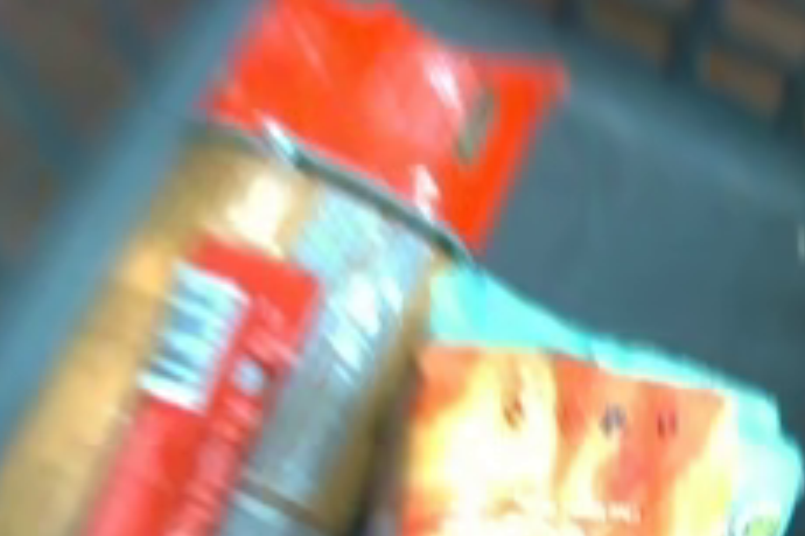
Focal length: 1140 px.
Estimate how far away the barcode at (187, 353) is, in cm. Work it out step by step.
Actual span ≈ 3.2 cm
Edges: (169, 402), (216, 278)
Span in pixels = √((216 − 169)² + (402 − 278)²) = 133 px
Distance from the camera = focal length × actual span ÷ span in pixels = 1140 × 3.2 ÷ 133 = 27.4 cm
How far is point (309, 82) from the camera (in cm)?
29.5
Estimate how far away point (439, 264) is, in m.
0.290
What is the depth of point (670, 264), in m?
0.328
